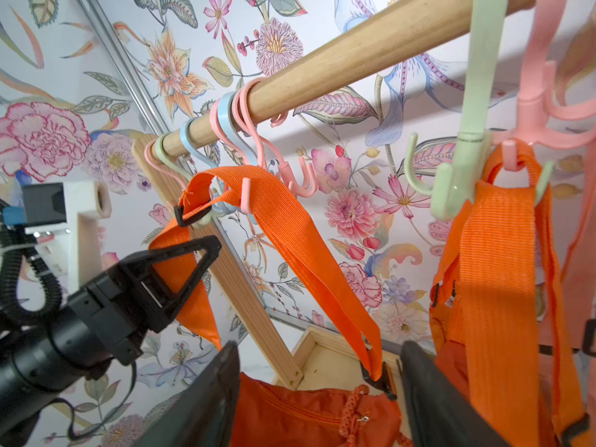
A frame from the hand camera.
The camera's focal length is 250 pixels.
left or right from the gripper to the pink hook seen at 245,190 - Left.
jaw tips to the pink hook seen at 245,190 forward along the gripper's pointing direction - 106mm.
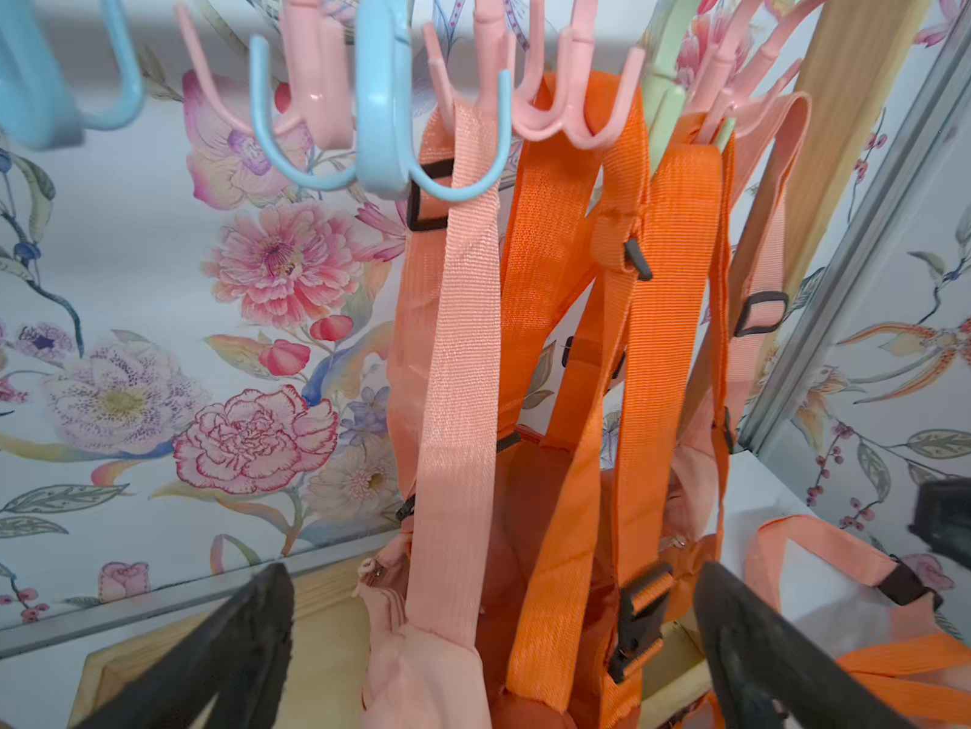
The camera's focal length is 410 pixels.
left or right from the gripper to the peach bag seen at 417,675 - Left.
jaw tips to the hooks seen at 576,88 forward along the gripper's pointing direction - 119mm.
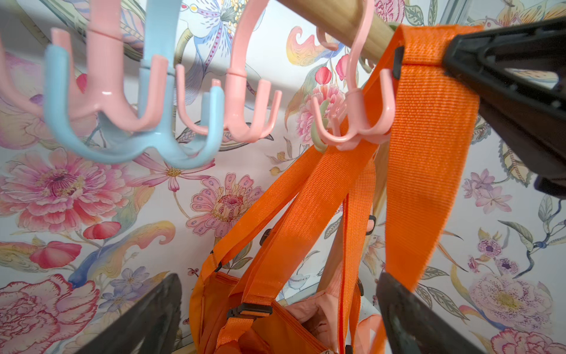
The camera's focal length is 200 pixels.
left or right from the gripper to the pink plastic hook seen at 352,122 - Right.
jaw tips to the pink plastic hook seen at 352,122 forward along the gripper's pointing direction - 78mm.
